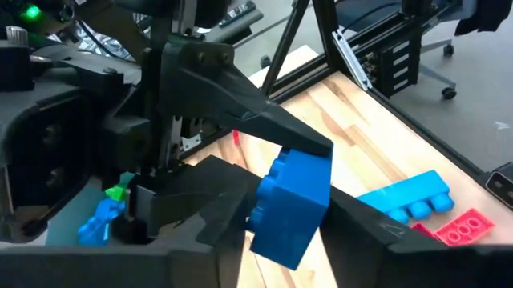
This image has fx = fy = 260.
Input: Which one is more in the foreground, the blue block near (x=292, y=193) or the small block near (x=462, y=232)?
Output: The blue block.
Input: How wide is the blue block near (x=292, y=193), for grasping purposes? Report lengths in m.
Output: 0.02 m.
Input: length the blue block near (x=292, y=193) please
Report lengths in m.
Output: 0.04 m.
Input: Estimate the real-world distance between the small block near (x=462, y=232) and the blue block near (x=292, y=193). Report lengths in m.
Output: 0.38 m.
